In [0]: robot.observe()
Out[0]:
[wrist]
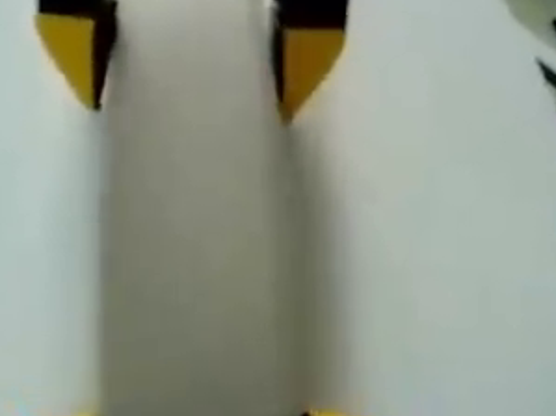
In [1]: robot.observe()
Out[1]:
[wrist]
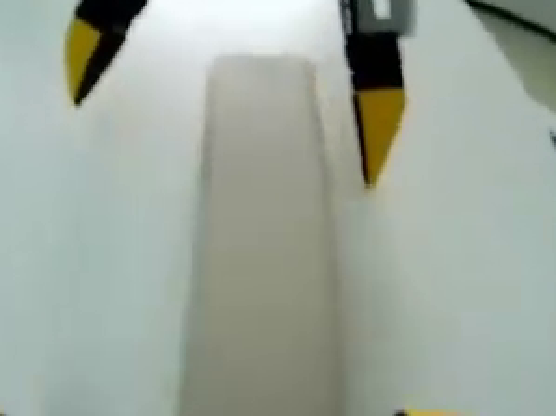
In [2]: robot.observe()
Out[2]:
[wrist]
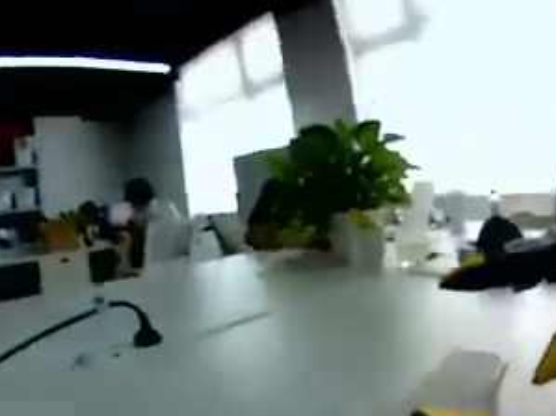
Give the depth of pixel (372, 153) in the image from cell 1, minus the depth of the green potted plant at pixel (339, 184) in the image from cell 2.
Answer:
-81.1 centimeters
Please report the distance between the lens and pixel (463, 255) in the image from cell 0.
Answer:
About 15.3 centimeters
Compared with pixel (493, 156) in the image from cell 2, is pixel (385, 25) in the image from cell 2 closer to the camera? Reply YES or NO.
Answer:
NO
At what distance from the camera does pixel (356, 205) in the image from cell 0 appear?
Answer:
About 14.9 centimeters
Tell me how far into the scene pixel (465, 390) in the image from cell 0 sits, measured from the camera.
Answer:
About 13.5 centimeters
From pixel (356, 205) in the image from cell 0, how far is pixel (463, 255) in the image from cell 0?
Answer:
About 5.4 centimeters
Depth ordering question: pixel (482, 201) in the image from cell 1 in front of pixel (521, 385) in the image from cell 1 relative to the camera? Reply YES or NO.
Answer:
NO
